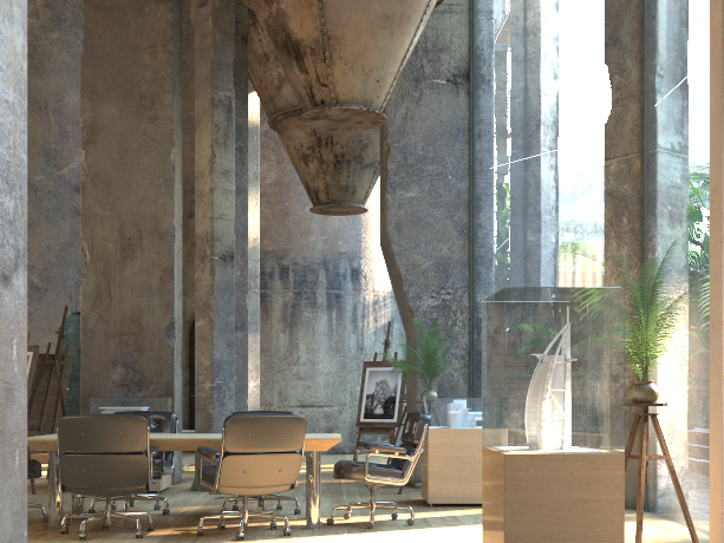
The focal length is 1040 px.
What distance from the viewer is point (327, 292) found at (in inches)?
736

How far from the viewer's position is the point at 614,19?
9.94 m

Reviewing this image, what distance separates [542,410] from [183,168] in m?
17.8

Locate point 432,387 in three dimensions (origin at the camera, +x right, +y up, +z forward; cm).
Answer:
(79, -130, 1152)

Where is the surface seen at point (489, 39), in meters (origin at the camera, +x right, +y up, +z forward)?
(3.22, 5.82, 27.38)

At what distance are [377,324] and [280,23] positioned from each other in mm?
9891

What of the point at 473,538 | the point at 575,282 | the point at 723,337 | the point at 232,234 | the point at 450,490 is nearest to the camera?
the point at 723,337

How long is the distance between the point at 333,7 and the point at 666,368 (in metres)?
17.3

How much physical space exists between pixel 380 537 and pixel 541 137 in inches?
849

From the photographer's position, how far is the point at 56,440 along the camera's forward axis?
298 inches

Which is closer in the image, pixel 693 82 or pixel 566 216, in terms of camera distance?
pixel 693 82

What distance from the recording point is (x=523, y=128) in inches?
1876

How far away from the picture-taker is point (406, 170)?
1181 centimetres

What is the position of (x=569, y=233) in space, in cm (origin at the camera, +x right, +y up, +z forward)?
(703, 125, 3583)

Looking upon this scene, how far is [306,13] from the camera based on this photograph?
962 cm

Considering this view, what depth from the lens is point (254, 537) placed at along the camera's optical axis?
724 cm

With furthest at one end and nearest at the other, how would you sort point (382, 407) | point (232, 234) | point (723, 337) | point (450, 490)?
point (382, 407)
point (232, 234)
point (450, 490)
point (723, 337)

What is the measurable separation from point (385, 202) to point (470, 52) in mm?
1913

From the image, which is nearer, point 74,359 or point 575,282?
point 74,359

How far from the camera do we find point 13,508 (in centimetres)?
541

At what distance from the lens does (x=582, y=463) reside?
16.6ft

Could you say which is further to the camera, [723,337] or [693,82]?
[693,82]

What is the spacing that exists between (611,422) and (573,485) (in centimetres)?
5819
